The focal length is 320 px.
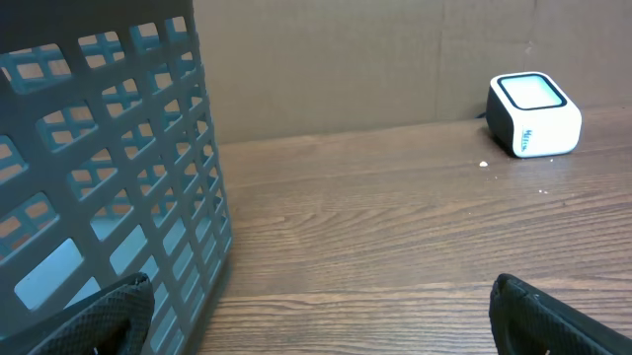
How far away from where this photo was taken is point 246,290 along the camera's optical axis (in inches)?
12.39

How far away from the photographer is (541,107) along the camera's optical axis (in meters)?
0.441

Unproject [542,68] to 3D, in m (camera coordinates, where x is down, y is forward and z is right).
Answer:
(-0.190, 0.548, 0.388)

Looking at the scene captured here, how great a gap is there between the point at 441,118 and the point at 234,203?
0.410 metres

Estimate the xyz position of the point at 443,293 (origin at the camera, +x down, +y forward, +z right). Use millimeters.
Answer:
(102, 284, 112)

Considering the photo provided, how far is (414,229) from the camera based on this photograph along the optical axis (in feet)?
1.181

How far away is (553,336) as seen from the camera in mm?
68

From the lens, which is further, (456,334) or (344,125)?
(344,125)

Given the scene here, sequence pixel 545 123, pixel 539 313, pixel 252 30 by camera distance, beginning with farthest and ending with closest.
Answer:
pixel 252 30, pixel 545 123, pixel 539 313

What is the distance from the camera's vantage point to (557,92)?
45.9 cm

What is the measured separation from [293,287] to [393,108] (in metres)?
0.408

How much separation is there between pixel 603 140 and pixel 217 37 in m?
0.635

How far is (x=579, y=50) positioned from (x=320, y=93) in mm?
442

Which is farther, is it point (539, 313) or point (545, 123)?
point (545, 123)

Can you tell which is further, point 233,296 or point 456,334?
point 233,296

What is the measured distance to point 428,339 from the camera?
0.819 ft

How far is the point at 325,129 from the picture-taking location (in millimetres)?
628

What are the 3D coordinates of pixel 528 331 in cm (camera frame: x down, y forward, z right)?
(3.7, 7.6, 5.1)

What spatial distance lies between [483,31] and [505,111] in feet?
0.534

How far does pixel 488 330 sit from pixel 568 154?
33.8cm

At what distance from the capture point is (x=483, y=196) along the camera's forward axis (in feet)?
1.290

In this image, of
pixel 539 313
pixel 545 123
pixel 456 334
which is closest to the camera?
pixel 539 313

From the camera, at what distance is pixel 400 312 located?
0.274 m
